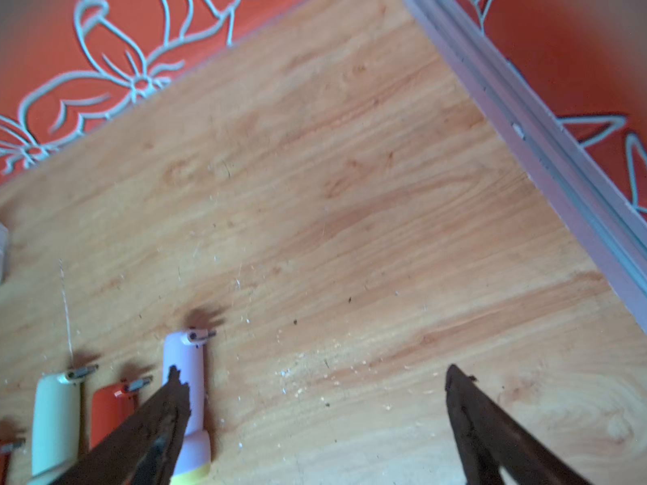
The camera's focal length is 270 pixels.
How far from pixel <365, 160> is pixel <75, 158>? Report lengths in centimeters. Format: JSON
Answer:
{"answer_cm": 48.0}
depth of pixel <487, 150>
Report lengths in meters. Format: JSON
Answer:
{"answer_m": 0.281}
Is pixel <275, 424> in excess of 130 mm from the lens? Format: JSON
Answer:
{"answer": true}
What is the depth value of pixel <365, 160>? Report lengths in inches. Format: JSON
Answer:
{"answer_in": 12.2}
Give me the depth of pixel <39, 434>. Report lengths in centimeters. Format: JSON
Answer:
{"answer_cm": 27.5}
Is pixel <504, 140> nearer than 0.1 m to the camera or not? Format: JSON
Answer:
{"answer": false}
